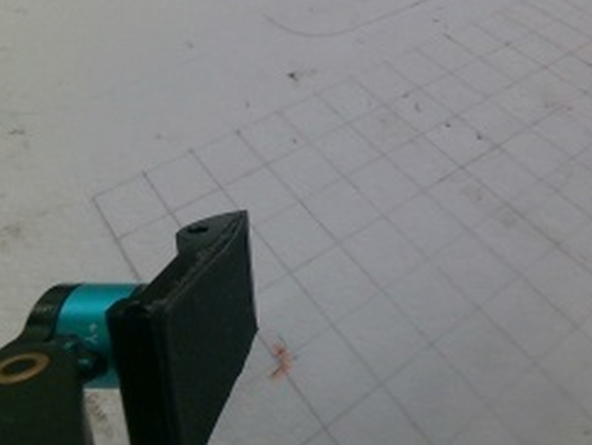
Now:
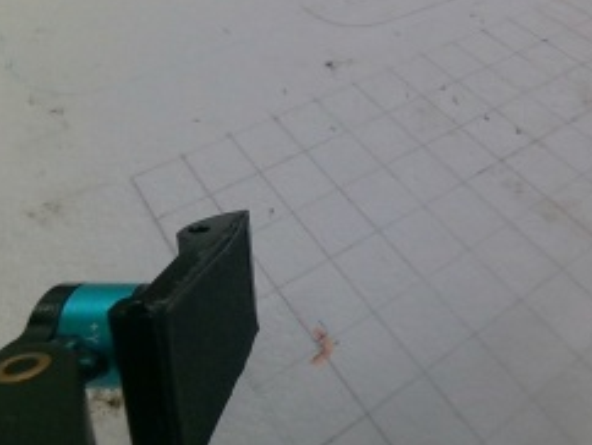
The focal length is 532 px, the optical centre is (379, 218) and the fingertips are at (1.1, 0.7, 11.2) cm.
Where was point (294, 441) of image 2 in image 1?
out of view
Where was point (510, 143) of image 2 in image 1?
[470, 149]
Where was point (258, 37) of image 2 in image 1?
[221, 50]
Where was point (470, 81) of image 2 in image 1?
[432, 88]
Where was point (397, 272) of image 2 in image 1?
[356, 284]
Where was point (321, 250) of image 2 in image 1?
[282, 265]
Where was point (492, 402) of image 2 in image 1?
[449, 411]
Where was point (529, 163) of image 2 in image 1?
[490, 168]
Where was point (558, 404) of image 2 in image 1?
[514, 411]
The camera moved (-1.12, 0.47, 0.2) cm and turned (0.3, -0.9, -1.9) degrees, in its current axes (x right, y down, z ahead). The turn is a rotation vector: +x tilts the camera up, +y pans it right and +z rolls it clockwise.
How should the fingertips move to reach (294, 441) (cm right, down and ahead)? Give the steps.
Same point in image 1: out of view, so can't triangulate
Depth by eye ≈ 13.4 cm
Right of the camera = (x - centre x) × depth / focal length = (294 - 379) × 13.4 / 532 = -2.1 cm
Down from the camera = (y - centre y) × depth / focal length = (441 - 218) × 13.4 / 532 = 5.6 cm
From the fingertips = (right, down, depth) - fingertips = (-2.1, 5.6, 13.4) - (1.1, 0.7, 11.2) = (-3.2, 4.9, 2.2) cm
If I closed now, would that point be between the fingertips? no
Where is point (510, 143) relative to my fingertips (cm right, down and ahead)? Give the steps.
Same point in image 1: (470, 149)
Lens distortion: small
Corrected for the turn = (470, 149) rotated by (-0.3, 0.9, 1.9) degrees = (481, 155)
Parallax in x = 481 - 510 = -29 px
Pixels from centre = 481 - 379 = 102 px
Depth = (focal length × move right - pixels from centre × move ahead) / parallax = (532 × (-1.12) - 102 × 0.2) / (-29) = (-595.84 - 20.4) / (-29) = -616.24 / (-29) = 21.2 cm
Right of the camera = (x - centre x) × depth / focal length = (510 - 379) × 21.2 / 532 = 5.2 cm
Down from the camera = (y - centre y) × depth / focal length = (143 - 218) × 21.2 / 532 = -3.0 cm
From the fingertips = (right, down, depth) - fingertips = (5.2, -3.0, 21.2) - (1.1, 0.7, 11.2) = (4.1, -3.7, 10.0) cm
If I closed now, would that point be between the fingertips? no
